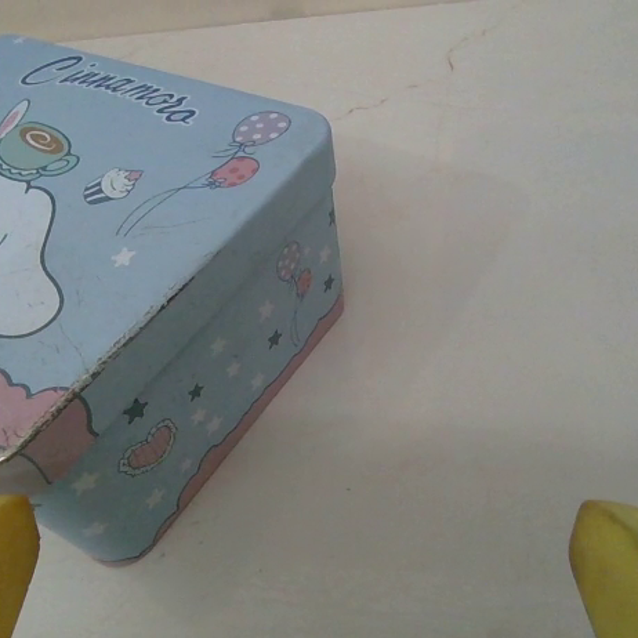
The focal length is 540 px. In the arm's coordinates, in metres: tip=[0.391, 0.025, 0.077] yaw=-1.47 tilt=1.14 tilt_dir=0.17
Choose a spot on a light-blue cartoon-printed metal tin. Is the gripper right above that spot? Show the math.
Light-blue cartoon-printed metal tin: pixel (98, 256)
Where the gripper would land: (334, 605)
Error right in the picture ≈ -0.049 m
Error up in the picture ≈ 0.062 m
Picture right, in the arm's axes = (cos(yaw), sin(yaw)) = (cos(-1.47), sin(-1.47)) = (0.101, -0.995)
Picture up, in the arm's axes = (-sin(yaw), cos(yaw)) = (0.995, 0.101)
Move = error right * picture right + error up * picture up = -0.049 * (0.101, -0.995) + 0.062 * (0.995, 0.101) = (0.057, 0.055) m
Goal = tip + move = (0.391, 0.025) + (0.057, 0.055) = (0.448, 0.080) m
Distance to move = sqrt(0.057^2 + 0.055^2) = 0.079 m
Lined up (within 0.02 m)? 0.079 >= 0.02, so no
